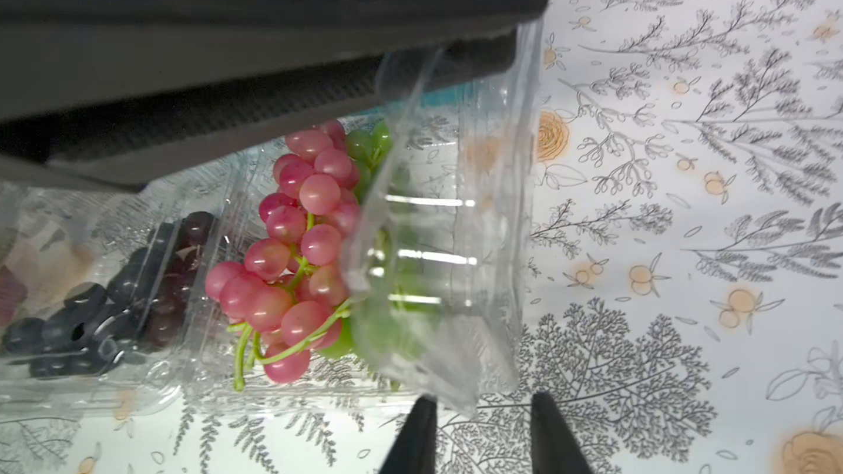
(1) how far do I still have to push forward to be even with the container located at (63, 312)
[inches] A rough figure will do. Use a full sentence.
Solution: Ignoring sideways offset, the container located at (63, 312) is ahead of the fingertips along the approach axis by 4 in.
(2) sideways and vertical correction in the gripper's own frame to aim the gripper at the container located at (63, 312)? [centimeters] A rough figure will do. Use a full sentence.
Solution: It's 25 cm left and 7 cm down in the gripper's frame.
